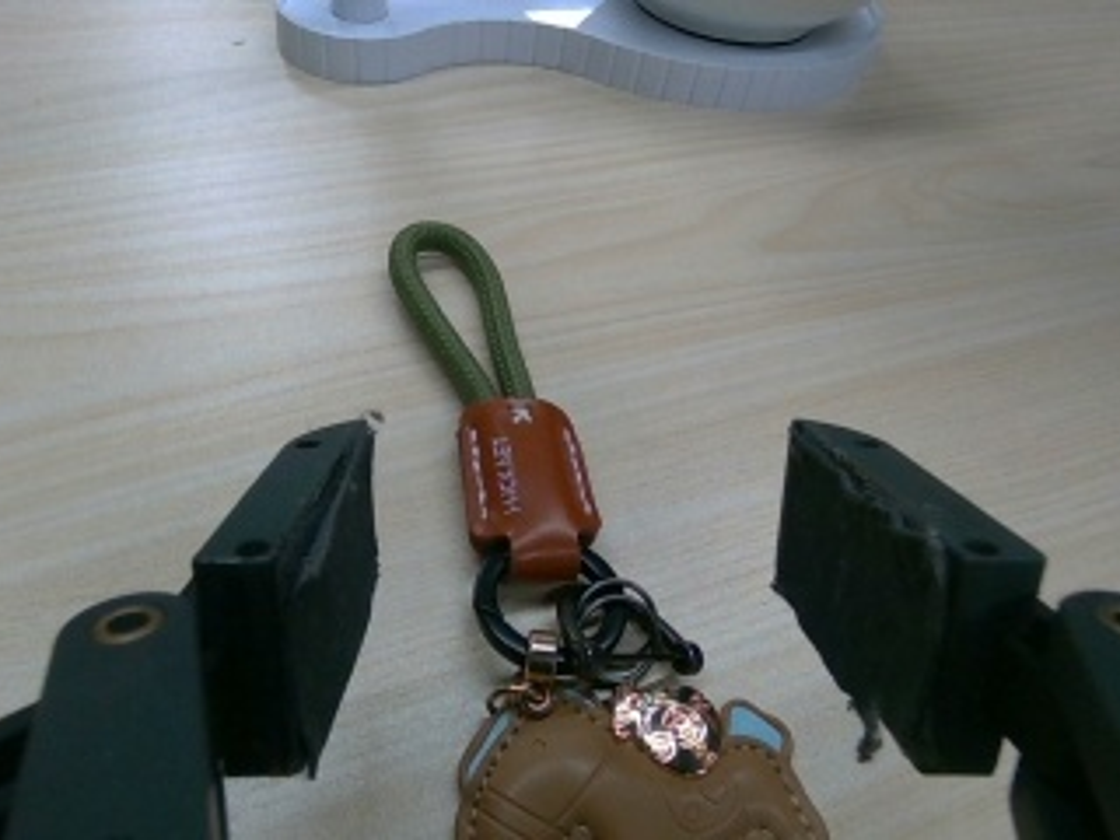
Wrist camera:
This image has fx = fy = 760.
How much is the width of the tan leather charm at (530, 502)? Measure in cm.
~2.3 centimeters

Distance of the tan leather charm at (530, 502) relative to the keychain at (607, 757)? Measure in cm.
~4.5 centimeters

